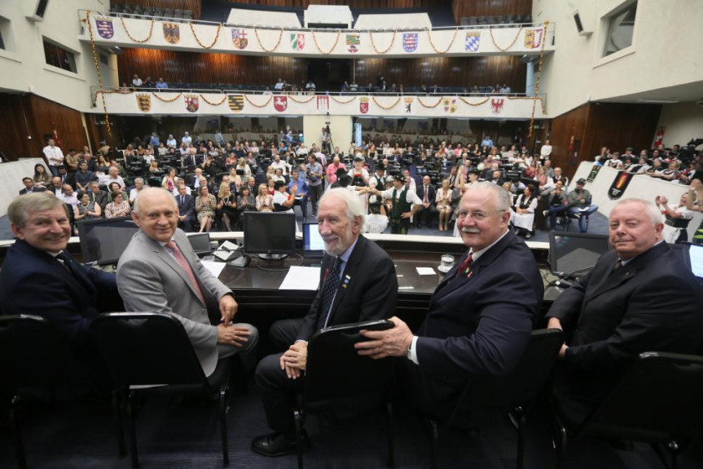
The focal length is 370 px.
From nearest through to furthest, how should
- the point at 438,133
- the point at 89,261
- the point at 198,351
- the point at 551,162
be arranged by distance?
1. the point at 198,351
2. the point at 89,261
3. the point at 551,162
4. the point at 438,133

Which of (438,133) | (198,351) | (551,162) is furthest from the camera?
(438,133)

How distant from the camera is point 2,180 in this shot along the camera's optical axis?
876 centimetres

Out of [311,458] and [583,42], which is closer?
[311,458]

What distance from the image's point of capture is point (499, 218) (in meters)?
1.61

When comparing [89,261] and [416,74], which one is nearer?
[89,261]

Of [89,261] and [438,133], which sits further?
[438,133]

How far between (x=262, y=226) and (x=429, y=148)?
15830mm

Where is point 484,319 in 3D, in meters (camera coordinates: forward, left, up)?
(1.43, -0.51, -0.33)

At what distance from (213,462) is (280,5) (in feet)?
79.1

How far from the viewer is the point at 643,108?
40.4 ft

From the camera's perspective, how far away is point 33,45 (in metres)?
11.0

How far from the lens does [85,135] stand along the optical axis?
1423 cm

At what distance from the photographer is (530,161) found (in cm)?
1282

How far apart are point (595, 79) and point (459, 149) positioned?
5.37 metres

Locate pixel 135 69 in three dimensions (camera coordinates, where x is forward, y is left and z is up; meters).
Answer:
(17.95, 10.50, 8.00)

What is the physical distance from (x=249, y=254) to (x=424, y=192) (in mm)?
4970

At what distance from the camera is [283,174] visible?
9.92m

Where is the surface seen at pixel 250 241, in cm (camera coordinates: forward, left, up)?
(297, 81, -5)

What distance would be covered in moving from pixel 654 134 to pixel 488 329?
50.4 feet

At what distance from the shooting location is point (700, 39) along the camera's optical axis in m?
7.41

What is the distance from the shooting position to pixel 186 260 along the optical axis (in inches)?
86.0

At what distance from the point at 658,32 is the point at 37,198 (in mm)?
12001
